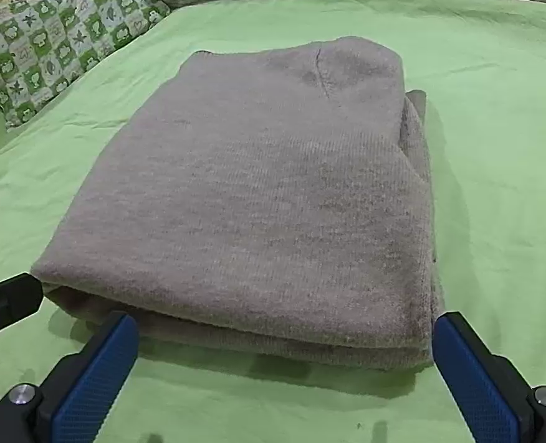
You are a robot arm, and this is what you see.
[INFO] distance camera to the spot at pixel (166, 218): 0.191m.
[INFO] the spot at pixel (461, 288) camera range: 0.190m.
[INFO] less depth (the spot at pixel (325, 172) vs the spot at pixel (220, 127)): The spot at pixel (325, 172).
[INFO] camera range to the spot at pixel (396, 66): 0.272m.
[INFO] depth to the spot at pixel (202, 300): 0.164m.
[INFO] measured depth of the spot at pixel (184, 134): 0.240m.
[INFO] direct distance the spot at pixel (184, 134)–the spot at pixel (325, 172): 0.103m.
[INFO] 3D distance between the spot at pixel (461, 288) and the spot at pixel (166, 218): 0.160m.
